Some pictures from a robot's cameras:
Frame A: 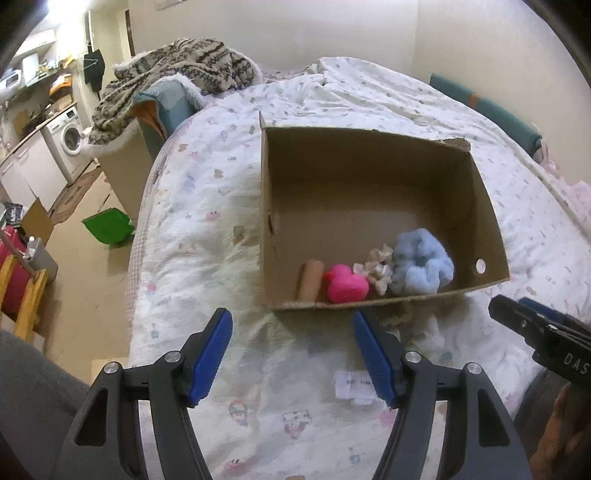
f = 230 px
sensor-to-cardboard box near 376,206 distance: 30.5 centimeters
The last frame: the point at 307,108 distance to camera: 73.3 centimeters
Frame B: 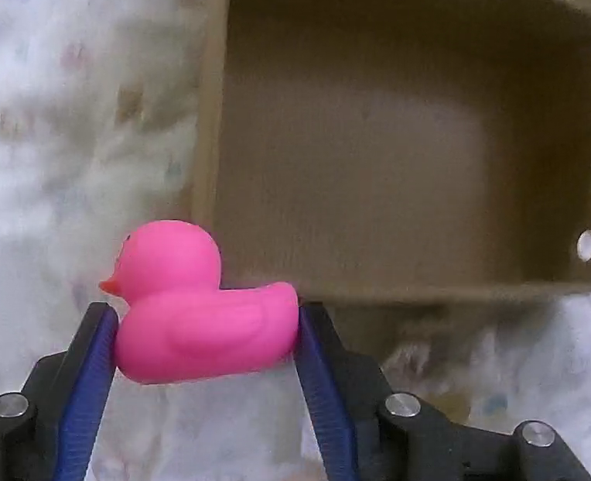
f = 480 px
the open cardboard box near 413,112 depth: 32.5 centimeters
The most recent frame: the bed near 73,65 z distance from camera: 28.3 centimeters
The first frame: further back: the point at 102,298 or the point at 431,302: the point at 102,298
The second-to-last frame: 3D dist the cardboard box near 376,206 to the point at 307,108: 64.2 centimeters
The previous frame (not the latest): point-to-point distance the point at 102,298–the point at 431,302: 120.4 centimeters
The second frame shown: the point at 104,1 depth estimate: 31.2 centimeters
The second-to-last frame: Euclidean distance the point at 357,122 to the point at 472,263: 52.8 centimeters
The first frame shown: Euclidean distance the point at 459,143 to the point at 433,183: 8.3 centimeters
